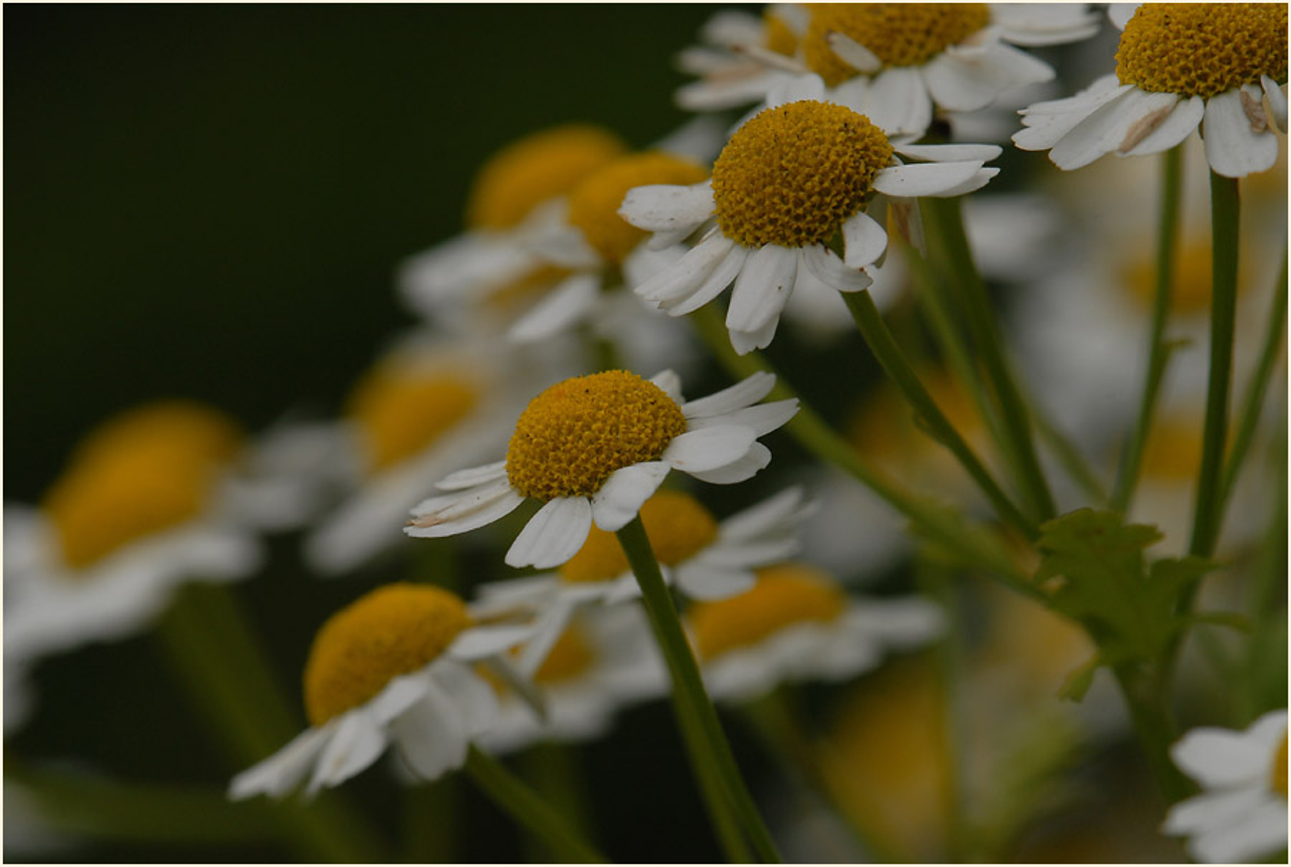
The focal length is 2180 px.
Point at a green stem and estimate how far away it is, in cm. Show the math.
Location: (1219, 361)
Endpoints: (1207, 554), (1228, 180)
Apparent size = √((1228 - 1207)² + (554 - 180)²) = 375 px
True size ≈ 1.8 cm
Distance = focal length · true size / apparent size = 2180 · 1.8 / 375 = 10.5 cm
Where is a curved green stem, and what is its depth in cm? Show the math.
Location: (1158, 327)
Endpoints: (1126, 511), (1181, 147)
Apparent size = √((1181 - 1126)² + (511 - 147)²) = 368 px
True size ≈ 2.0 cm
Distance = focal length · true size / apparent size = 2180 · 2.0 / 368 = 11.8 cm
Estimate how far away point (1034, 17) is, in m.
0.12
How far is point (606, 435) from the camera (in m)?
0.10
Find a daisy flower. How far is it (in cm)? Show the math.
Location: (603, 457)
Endpoints: (405, 528), (795, 399)
Apparent size = √((795 - 405)² + (528 - 399)²) = 411 px
True size ≈ 2.0 cm
Distance = focal length · true size / apparent size = 2180 · 2.0 / 411 = 10.6 cm
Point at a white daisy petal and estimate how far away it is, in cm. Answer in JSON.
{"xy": [667, 205], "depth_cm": 11.0}
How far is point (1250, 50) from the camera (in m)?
0.10
